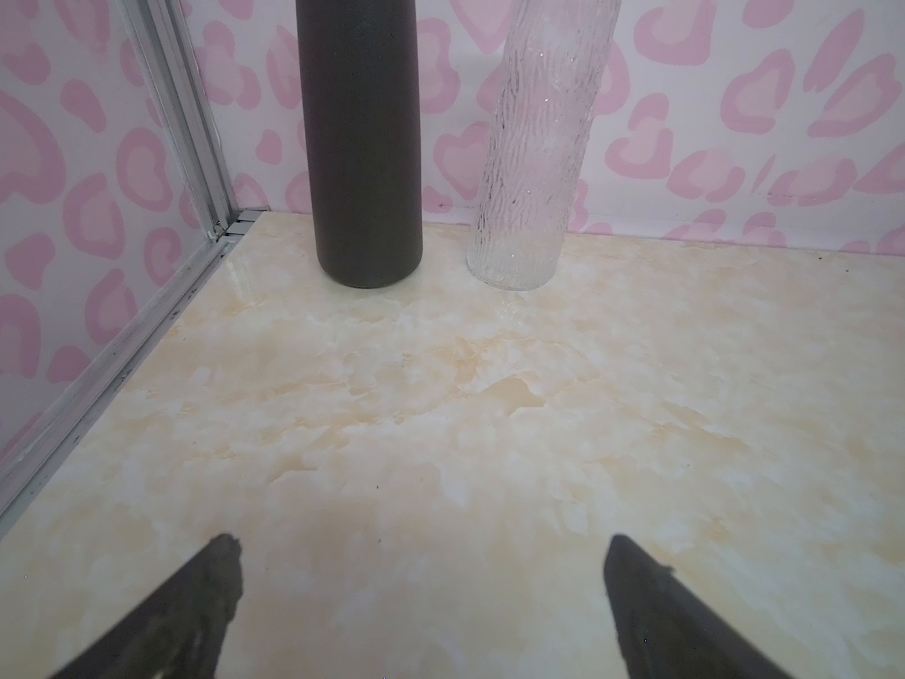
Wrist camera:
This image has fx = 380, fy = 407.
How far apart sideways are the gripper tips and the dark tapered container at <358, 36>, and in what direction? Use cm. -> left by 3.1
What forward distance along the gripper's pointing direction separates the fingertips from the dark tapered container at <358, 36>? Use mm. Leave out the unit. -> 215
